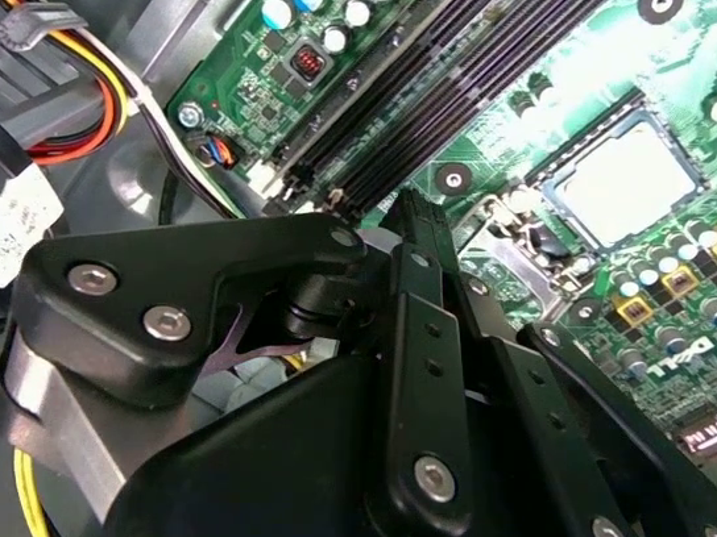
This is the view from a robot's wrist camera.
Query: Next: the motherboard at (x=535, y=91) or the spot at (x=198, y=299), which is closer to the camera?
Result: spot at (x=198, y=299)
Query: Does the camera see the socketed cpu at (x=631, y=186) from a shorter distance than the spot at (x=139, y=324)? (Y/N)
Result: N.
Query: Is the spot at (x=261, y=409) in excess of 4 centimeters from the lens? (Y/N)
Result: Y.
